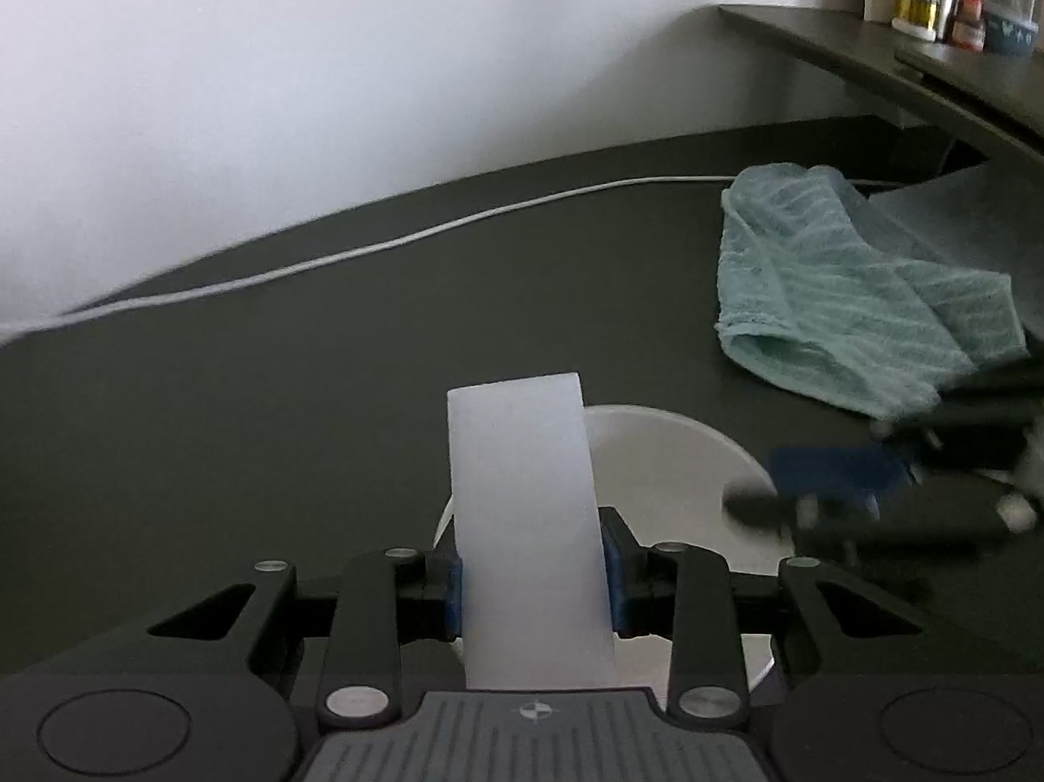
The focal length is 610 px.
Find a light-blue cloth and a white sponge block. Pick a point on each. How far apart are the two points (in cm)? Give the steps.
Light-blue cloth: pixel (833, 304), depth ≈ 33.1 cm
White sponge block: pixel (536, 611), depth ≈ 11.2 cm
Difference in the image plane ≈ 19.9 cm
Depth difference = 33.1 - 11.2 = 21.9 cm
Distance = √(difference in the image plane² + depth difference²) = √(19.9² + 21.9²) = 29.6 cm
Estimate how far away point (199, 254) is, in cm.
40.1
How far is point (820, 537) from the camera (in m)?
0.138
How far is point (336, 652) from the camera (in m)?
0.071
